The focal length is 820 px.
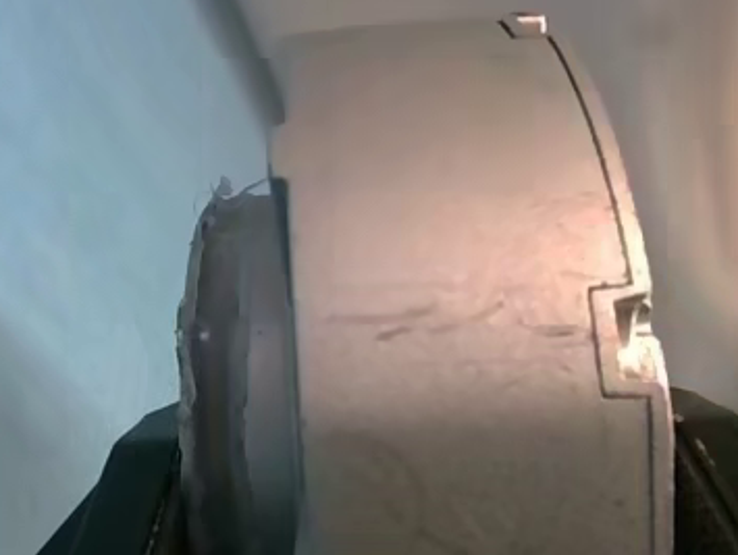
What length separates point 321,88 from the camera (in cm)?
8.2

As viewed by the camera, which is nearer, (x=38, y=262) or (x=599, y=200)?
(x=599, y=200)

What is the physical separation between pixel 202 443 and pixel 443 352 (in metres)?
0.023

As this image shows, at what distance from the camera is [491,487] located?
0.063 meters

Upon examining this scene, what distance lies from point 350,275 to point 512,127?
23 mm

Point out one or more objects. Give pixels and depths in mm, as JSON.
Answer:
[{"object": "drum", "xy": [462, 418], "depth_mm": 64}]

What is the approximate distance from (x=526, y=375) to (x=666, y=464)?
1.3 cm

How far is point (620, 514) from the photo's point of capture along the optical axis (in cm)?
6.5

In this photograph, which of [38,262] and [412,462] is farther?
[38,262]

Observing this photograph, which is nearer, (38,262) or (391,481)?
(391,481)

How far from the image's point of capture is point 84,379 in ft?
0.705

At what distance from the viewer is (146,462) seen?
7.7 centimetres

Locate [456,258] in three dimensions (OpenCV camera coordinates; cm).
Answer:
(0.7, -0.1, 6.9)

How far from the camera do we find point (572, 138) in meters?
0.078

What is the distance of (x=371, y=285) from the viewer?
6.8 cm

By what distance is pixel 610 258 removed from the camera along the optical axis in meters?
0.070

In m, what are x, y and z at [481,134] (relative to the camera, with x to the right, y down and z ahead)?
(0.011, -0.013, 0.077)
